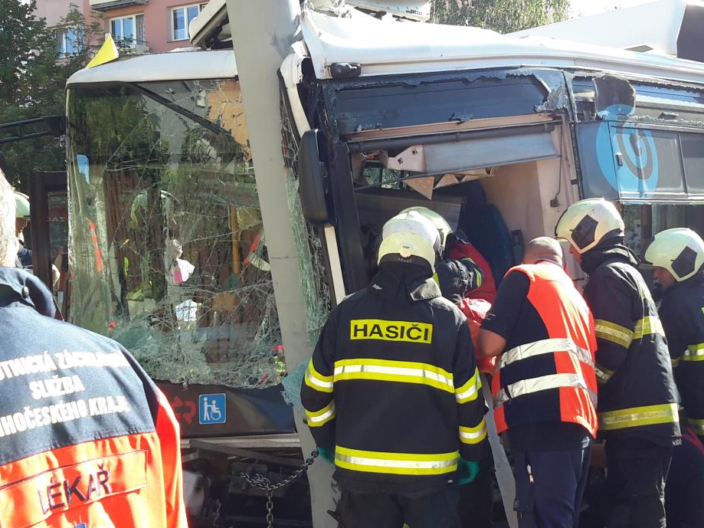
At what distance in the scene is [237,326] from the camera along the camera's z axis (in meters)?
5.26

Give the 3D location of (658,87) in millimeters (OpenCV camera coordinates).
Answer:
(1693, -974, 5198)

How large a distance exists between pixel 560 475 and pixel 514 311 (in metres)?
0.71

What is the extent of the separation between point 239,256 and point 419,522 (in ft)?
6.59

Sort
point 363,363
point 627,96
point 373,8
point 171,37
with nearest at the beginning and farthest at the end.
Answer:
point 363,363, point 627,96, point 373,8, point 171,37

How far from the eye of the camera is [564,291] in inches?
160

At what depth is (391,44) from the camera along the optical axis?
15.0 ft

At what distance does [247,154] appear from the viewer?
17.3 ft

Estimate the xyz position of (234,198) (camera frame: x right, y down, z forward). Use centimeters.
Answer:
(-65, -36, 532)

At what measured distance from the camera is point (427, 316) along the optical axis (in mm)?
3944

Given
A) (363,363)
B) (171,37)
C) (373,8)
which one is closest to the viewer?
(363,363)

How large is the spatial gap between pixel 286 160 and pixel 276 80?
1.23 ft

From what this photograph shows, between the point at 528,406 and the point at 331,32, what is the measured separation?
206 cm

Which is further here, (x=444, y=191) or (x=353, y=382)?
(x=444, y=191)

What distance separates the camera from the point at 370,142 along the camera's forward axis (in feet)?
14.5

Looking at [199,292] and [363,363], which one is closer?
[363,363]

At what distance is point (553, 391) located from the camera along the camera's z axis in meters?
3.90

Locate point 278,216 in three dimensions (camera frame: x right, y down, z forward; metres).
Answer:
(-0.35, -0.22, 4.57)

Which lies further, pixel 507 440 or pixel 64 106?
pixel 64 106

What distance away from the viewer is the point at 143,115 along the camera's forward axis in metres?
5.30

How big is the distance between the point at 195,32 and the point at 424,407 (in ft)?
9.10

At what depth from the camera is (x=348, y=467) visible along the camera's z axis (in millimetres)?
3965

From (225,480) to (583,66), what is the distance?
2.89m
